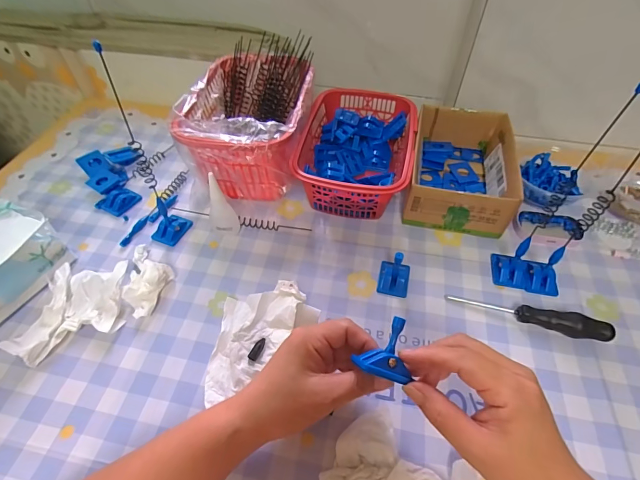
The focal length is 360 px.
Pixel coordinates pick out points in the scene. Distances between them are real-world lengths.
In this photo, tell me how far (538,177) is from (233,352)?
456 mm

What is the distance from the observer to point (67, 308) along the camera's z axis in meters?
0.385

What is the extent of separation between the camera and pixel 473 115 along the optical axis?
1.723ft

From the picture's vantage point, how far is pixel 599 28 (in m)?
0.452

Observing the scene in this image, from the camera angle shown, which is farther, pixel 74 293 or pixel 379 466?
pixel 74 293

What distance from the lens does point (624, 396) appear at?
336 mm

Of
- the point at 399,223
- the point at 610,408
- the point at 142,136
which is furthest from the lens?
the point at 142,136

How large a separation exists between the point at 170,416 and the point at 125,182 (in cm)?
33.9

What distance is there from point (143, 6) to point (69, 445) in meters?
0.688

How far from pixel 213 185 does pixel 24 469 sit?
305mm

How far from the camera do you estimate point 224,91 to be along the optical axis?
529 mm

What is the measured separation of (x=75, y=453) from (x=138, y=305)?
0.141m

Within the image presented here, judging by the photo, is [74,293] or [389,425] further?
[74,293]

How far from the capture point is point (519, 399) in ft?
0.726

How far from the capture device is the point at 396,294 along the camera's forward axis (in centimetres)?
40.8

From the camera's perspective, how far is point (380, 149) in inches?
21.61

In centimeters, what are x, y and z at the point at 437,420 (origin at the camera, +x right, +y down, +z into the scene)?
(7.8, 12.0, 23.8)

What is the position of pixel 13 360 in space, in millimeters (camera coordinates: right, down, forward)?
(-307, 121, 359)

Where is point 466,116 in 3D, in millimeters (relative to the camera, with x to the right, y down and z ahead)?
(215, -182, 527)

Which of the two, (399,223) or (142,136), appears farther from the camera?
(142,136)

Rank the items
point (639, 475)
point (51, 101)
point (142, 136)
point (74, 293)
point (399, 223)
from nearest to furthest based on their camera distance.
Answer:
point (639, 475), point (74, 293), point (399, 223), point (142, 136), point (51, 101)

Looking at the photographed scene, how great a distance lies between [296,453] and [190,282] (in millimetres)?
218

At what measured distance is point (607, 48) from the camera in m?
0.463
